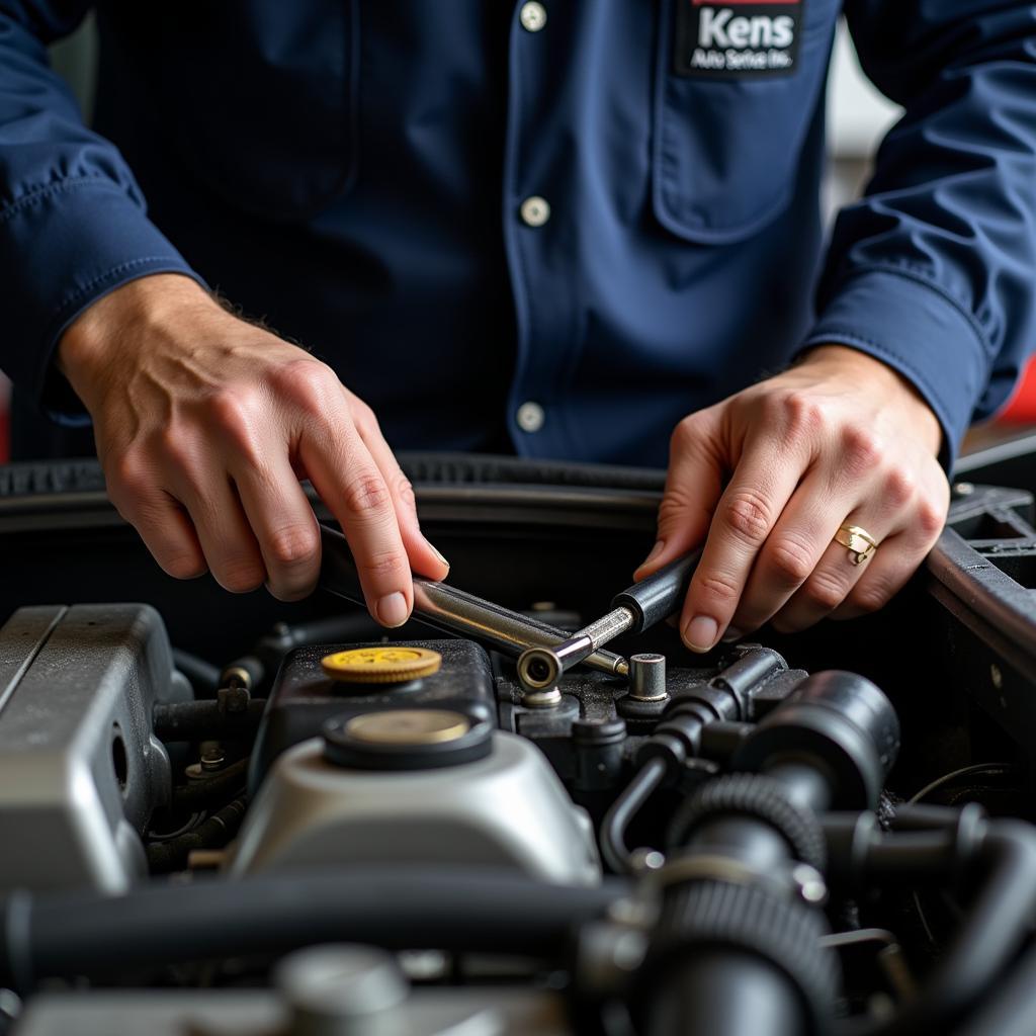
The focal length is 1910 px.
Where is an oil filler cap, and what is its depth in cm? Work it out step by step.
Pixel: (406, 740)
Endpoints: (326, 742), (491, 736)
Size in the image = sqrt((491 - 326)**2 + (742 - 736)**2) = 165 px
True size ~ 5.5 cm
Distance from the camera = focal length * true size / size in the image = 1910 * 5.5 / 165 = 63.7 cm
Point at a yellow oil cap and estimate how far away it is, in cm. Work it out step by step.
Pixel: (381, 664)
Endpoints: (322, 667), (441, 662)
Size in the image = sqrt((441 - 322)**2 + (667 - 662)**2) = 119 px
True size ~ 4.5 cm
Distance from the camera = focal length * true size / size in the image = 1910 * 4.5 / 119 = 72.2 cm
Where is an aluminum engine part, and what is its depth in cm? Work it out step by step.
Pixel: (420, 816)
Endpoints: (249, 813), (588, 819)
Size in the image = sqrt((588 - 249)**2 + (819 - 813)**2) = 339 px
True size ~ 10.9 cm
Distance from the camera = focal length * true size / size in the image = 1910 * 10.9 / 339 = 61.4 cm
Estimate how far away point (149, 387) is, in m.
0.867
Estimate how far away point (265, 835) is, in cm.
61.9
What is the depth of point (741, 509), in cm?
85.3
